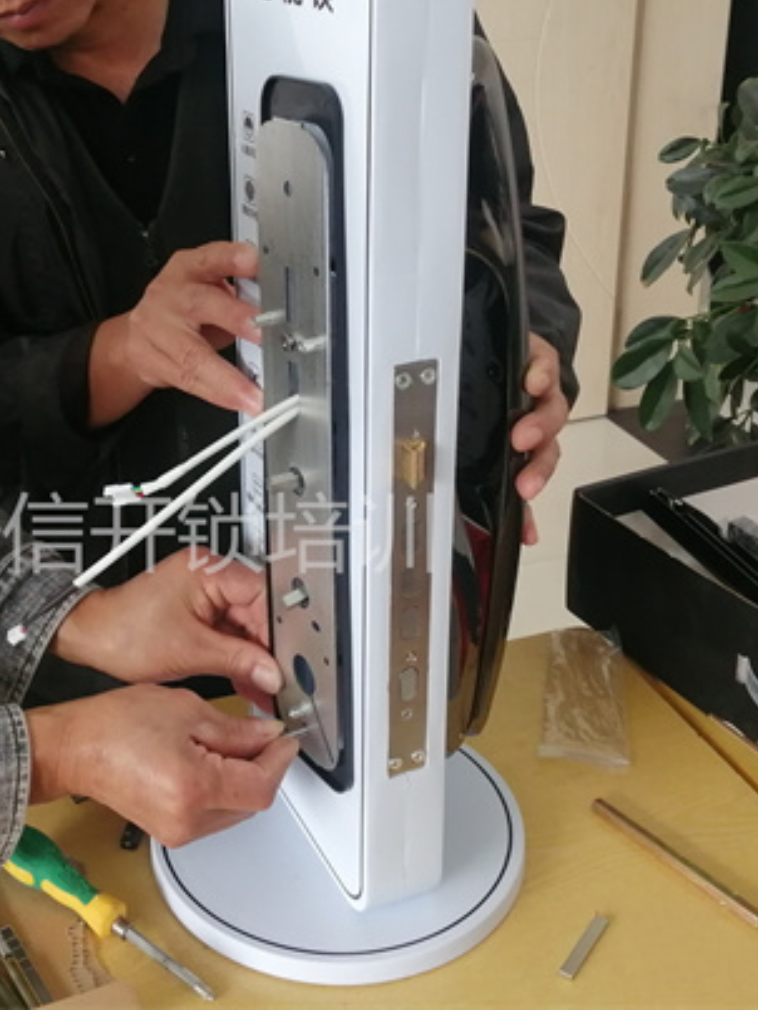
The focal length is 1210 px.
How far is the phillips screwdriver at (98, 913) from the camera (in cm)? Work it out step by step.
Opposite edges: (11, 854), (214, 993)
True size parallel to the image plane ≈ 14.4 cm
Size in the image = √((214 - 11)² + (993 - 854)²) = 246 px
Depth = focal length · true size / size in the image = 1210 · 14.4 / 246 = 70.8 cm
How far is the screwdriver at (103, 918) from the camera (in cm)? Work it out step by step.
Opposite edges: (11, 852), (214, 993)
True size parallel to the image plane ≈ 14.4 cm
Size in the image = √((214 - 11)² + (993 - 852)²) = 247 px
Depth = focal length · true size / size in the image = 1210 · 14.4 / 247 = 70.5 cm
